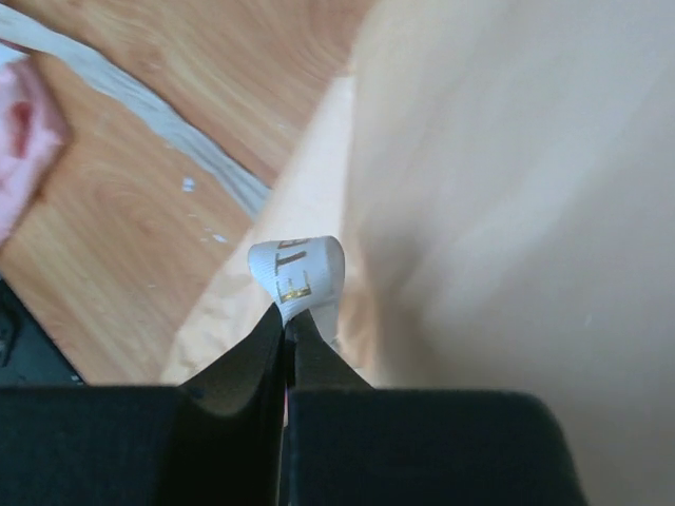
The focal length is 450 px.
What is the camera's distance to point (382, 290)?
0.789ft

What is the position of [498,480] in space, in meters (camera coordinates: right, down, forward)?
(0.010, 0.015, 0.030)

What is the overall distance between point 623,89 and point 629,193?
0.131 ft

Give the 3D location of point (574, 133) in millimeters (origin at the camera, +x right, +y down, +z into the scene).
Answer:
(96, -49, 189)

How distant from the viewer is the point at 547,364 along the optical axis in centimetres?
21.0

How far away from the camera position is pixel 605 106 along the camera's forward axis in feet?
0.597

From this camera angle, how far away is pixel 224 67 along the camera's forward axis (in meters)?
0.259

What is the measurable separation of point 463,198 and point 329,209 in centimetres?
7.0

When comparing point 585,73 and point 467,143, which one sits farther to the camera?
point 467,143

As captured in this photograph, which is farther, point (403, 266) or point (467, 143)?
point (403, 266)

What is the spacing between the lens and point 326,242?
137mm

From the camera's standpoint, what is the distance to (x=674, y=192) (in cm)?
17.8

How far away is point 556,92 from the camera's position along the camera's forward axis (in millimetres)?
189

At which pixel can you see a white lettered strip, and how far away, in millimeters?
[299, 269], 132 millimeters

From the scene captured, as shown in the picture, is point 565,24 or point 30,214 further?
point 30,214

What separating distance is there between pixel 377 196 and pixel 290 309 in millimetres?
120

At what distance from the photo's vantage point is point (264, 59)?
246mm

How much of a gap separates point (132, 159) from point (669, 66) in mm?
298
